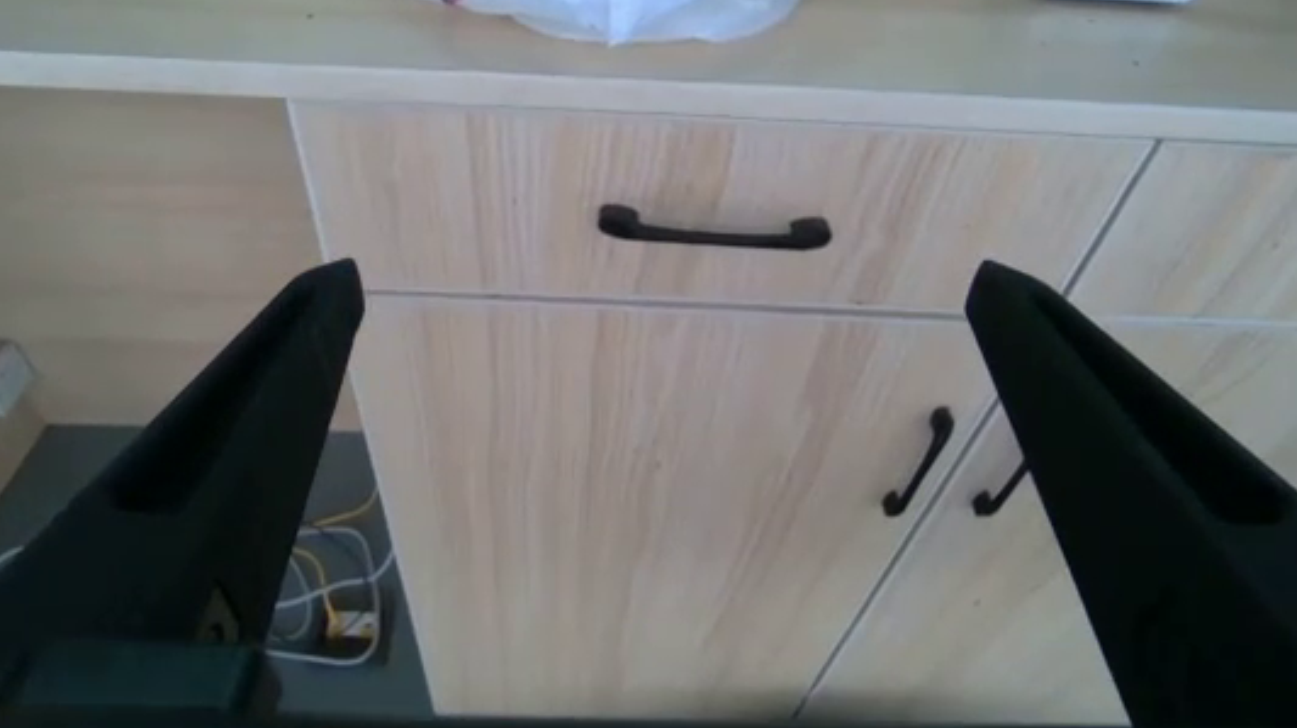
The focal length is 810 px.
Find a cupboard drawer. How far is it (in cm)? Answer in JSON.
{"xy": [463, 193], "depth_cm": 44.4}
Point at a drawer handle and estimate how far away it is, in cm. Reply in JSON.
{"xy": [621, 225], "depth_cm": 44.5}
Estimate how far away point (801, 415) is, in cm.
58.3
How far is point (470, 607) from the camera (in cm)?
78.7
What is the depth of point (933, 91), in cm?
41.1
